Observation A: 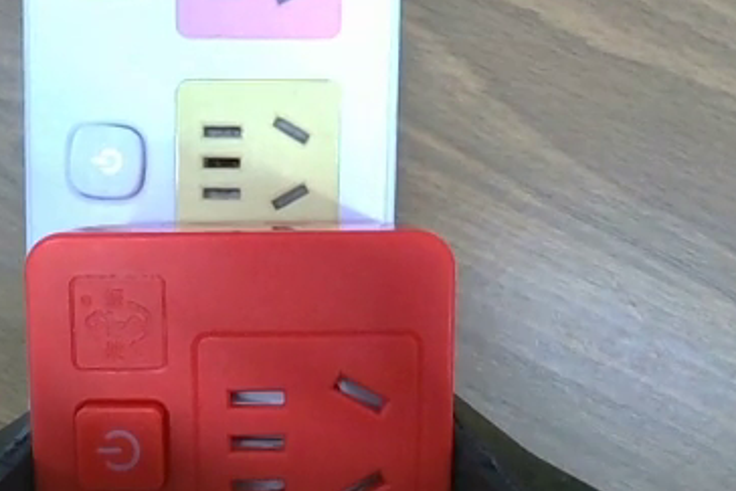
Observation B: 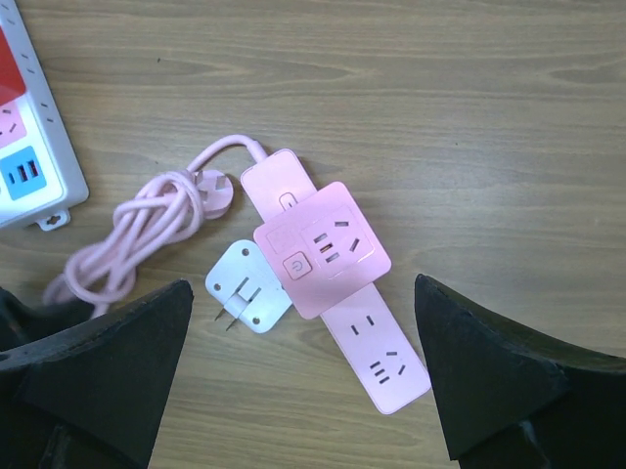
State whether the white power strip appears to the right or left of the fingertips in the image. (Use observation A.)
left
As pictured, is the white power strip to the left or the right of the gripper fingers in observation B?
left
